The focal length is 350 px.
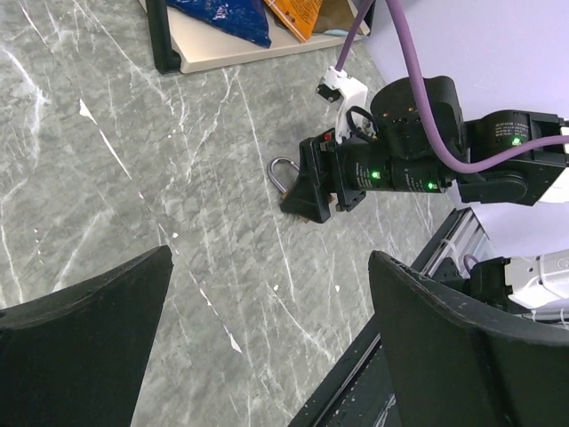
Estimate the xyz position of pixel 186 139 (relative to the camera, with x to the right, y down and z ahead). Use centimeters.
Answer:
(-11.9, -9.4, 42.7)

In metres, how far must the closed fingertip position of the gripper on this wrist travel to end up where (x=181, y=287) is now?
0.253

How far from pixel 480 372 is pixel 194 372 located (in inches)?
13.56

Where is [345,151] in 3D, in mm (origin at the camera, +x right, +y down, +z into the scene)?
(71, -73, 397)

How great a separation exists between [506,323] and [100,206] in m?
0.360

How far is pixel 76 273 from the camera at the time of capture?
32.0cm

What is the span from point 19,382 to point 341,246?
485 millimetres

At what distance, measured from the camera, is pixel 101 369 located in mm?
93

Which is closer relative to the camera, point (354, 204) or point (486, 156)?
point (486, 156)

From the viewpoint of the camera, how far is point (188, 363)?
355 mm

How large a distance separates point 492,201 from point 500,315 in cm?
27.9

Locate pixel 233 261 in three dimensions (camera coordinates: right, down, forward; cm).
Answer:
(-6.0, 5.4, 41.8)

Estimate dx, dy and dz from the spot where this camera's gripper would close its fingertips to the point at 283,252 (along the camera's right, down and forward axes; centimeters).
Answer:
(0.6, 3.1, 31.4)

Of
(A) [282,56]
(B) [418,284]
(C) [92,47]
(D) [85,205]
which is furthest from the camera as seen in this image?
(A) [282,56]

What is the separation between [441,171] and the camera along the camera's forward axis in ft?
1.109

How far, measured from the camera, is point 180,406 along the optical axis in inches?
13.34

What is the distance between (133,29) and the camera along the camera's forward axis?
1.401 feet

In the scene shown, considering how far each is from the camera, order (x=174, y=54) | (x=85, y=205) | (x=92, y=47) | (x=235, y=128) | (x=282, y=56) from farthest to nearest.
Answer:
1. (x=282, y=56)
2. (x=235, y=128)
3. (x=174, y=54)
4. (x=92, y=47)
5. (x=85, y=205)

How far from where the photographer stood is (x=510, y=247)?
2.583ft

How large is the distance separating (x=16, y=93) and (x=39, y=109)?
23 millimetres

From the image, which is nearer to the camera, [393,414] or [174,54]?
[174,54]

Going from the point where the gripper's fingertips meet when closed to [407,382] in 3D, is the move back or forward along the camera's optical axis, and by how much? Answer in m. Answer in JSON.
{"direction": "back", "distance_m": 0.046}

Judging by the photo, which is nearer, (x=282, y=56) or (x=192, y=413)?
(x=192, y=413)

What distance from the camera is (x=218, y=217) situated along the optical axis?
1.387 ft

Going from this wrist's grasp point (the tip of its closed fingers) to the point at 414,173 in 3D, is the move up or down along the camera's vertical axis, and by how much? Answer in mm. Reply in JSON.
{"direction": "up", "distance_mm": 61}

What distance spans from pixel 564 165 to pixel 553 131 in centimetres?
4.5

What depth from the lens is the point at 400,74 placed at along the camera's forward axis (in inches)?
29.64
